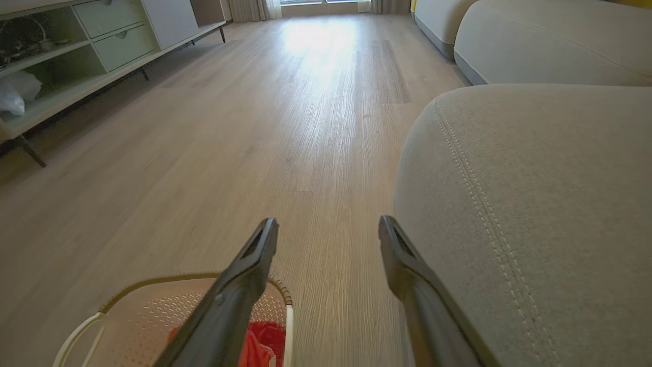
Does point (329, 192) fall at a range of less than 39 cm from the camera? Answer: no
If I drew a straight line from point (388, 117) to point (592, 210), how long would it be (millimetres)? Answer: about 906 mm
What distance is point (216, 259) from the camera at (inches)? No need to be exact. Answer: about 23 in
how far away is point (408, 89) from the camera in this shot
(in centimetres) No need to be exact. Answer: about 121 cm
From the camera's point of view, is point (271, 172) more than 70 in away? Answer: no
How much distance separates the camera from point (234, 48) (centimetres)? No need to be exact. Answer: about 209 cm
